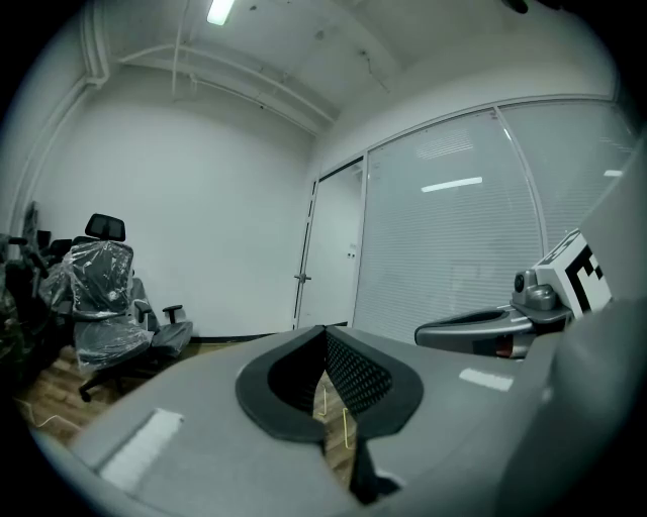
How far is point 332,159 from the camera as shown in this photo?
1.66m

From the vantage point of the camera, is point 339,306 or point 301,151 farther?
point 301,151

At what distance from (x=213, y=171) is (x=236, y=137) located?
537mm

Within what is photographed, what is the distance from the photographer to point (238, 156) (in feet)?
4.73

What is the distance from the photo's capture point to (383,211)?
1.06 meters

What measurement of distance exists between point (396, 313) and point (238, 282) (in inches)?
59.45

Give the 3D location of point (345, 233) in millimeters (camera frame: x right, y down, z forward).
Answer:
(191, -208, 1392)

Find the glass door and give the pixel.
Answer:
(337, 248)

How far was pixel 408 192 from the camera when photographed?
36.44 inches

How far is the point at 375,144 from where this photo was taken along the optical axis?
1.16 meters

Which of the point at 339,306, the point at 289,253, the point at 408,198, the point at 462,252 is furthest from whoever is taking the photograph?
the point at 289,253

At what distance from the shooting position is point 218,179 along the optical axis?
1.33 m

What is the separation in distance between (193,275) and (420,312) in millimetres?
1884

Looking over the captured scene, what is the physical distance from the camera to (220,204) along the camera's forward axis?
4.493 ft

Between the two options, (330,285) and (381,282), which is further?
(330,285)

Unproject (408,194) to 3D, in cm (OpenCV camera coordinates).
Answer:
(57.6, -42.4, 92.3)

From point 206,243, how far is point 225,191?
0.59 meters

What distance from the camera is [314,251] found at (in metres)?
1.68
